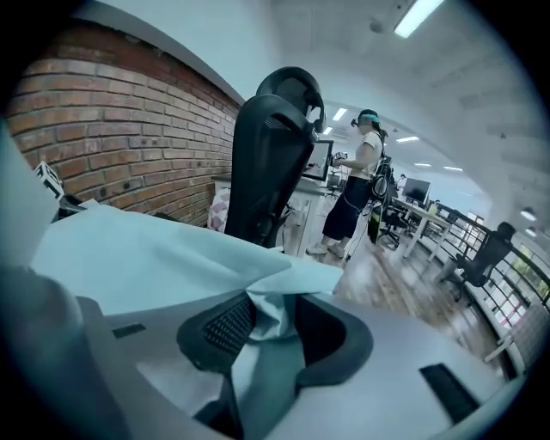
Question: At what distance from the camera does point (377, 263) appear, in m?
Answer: approx. 1.349m

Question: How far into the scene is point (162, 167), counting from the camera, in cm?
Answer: approx. 50.7cm

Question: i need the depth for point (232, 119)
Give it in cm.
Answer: approx. 96.3cm

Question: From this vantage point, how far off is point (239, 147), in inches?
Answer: approx. 8.4in

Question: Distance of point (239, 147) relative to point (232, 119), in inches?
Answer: approx. 45.3in

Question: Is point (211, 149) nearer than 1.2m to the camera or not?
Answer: yes

